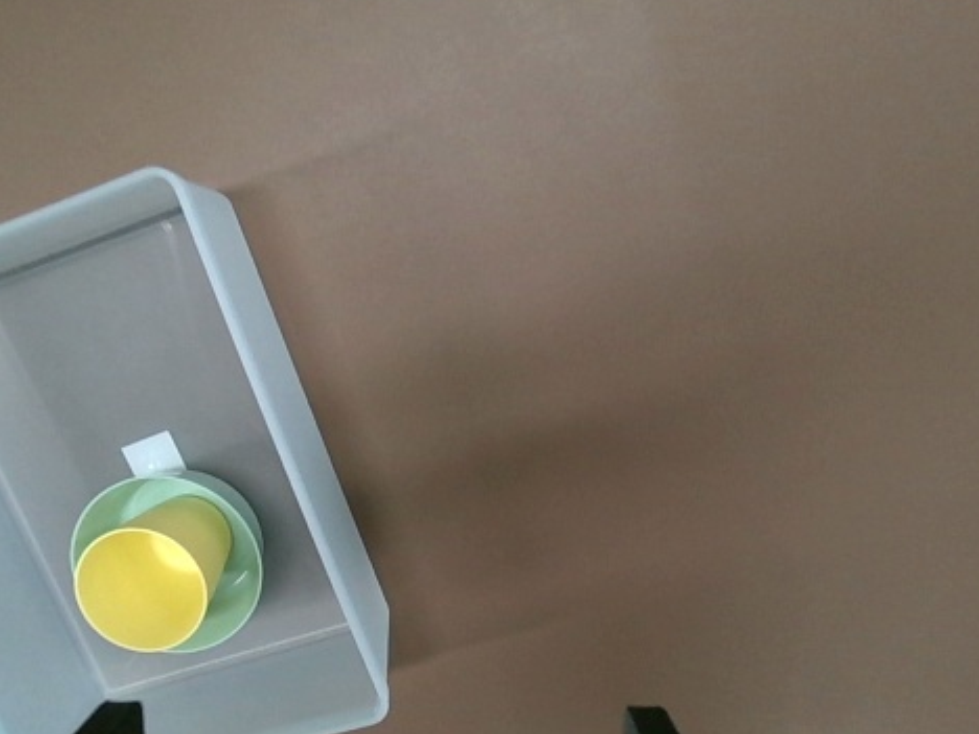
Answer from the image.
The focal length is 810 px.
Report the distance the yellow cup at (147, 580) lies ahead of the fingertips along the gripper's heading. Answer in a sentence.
In the pointing direction, the distance still to close between the jaws and the yellow cup at (147, 580) is 28.8 cm.

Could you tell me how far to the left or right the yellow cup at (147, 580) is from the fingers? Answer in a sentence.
Taken left-right from the claw, the yellow cup at (147, 580) is located 15.5 cm left.

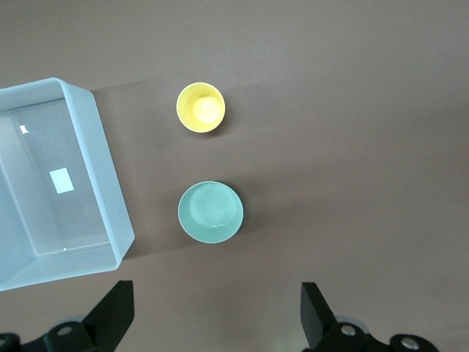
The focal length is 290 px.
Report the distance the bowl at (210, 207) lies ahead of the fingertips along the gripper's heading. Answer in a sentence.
In the pointing direction, the distance still to close between the jaws and the bowl at (210, 207) is 40.0 cm.

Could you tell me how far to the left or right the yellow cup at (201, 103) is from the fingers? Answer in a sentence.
Taken left-right from the claw, the yellow cup at (201, 103) is located 5.6 cm left.

